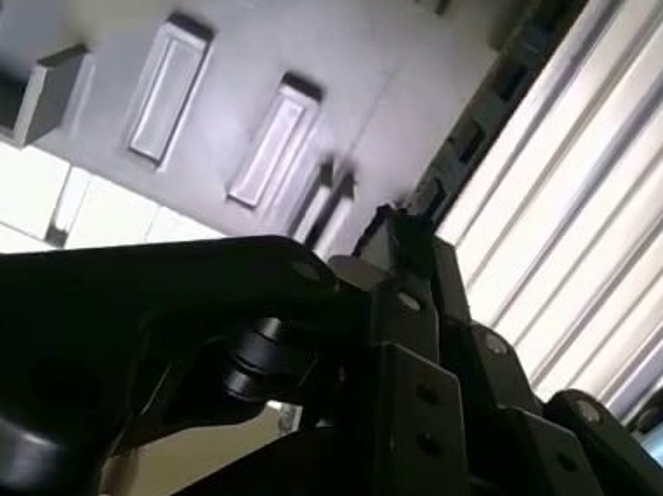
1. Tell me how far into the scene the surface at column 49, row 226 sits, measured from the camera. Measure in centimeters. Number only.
31.7
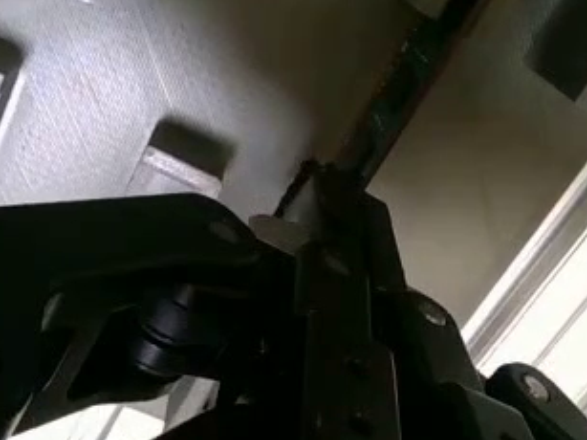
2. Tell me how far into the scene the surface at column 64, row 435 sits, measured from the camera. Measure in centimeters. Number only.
20.7
